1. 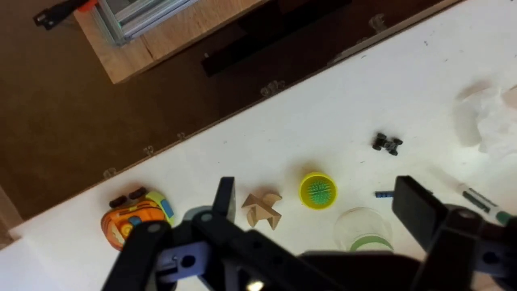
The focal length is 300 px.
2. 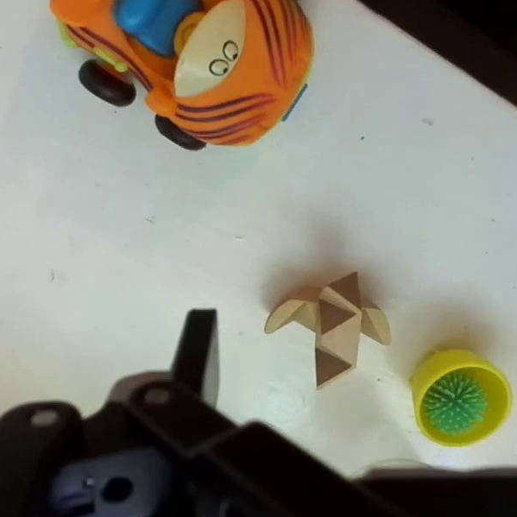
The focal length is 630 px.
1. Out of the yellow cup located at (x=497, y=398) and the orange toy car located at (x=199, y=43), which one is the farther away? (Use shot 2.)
The yellow cup
